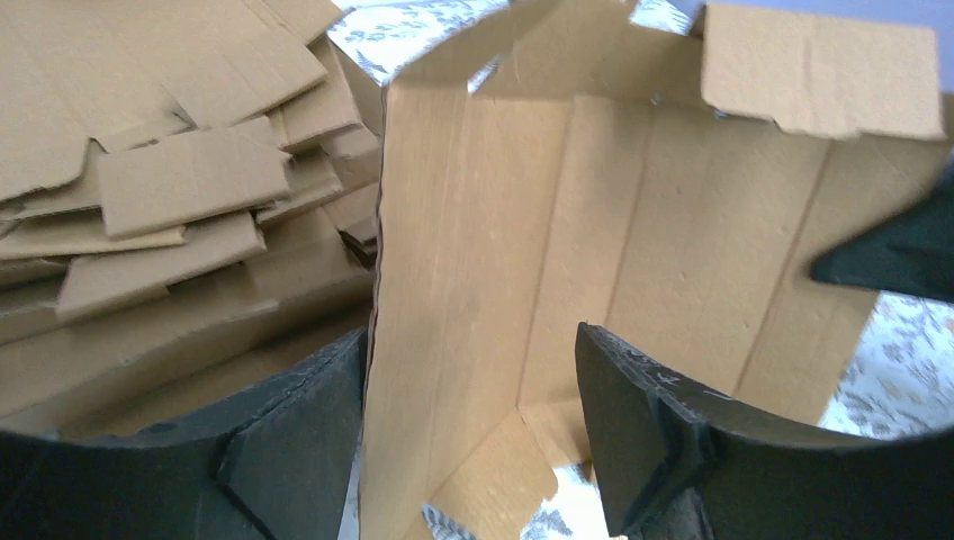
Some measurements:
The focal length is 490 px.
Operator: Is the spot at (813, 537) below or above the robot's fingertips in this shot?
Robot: Below
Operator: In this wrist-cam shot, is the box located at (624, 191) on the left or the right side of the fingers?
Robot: Right
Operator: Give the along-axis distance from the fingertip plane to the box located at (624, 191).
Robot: 11.3 cm
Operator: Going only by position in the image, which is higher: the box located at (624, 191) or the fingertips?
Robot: The box located at (624, 191)
